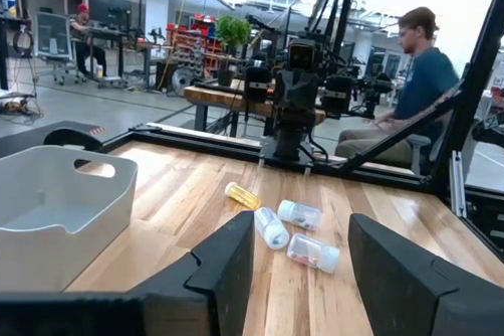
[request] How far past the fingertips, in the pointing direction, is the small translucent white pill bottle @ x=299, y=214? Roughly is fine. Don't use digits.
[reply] Thirty-six centimetres
